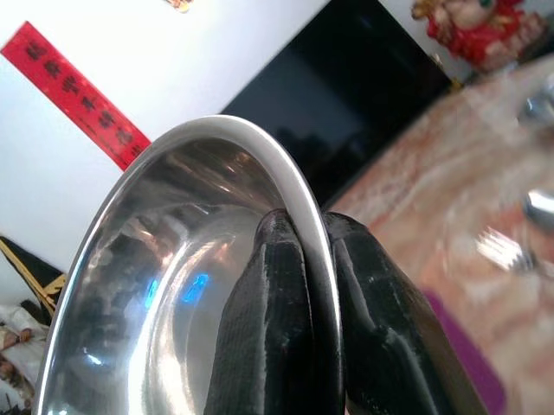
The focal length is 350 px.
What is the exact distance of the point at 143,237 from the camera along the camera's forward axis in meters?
0.171

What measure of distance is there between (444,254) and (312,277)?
41.2cm

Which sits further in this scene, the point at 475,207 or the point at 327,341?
the point at 475,207

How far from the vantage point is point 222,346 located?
61mm

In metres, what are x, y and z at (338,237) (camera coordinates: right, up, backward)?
(0.013, -0.007, -0.076)

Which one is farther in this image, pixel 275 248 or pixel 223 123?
pixel 223 123

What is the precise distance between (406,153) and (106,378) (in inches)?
41.17

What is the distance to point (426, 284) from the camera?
411 mm

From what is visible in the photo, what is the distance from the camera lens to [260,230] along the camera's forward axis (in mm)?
83

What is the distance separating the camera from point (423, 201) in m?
0.616

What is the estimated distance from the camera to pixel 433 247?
1.519 feet

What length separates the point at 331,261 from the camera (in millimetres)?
71

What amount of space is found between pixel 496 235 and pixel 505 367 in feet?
0.540

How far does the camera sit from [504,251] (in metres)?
0.354

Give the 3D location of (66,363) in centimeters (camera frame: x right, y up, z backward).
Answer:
(-10.1, -7.5, -16.6)

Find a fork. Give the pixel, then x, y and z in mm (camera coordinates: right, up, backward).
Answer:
(507, 252), at (228, -48, -348)

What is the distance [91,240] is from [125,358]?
6.0 cm

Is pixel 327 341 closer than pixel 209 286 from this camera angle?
Yes
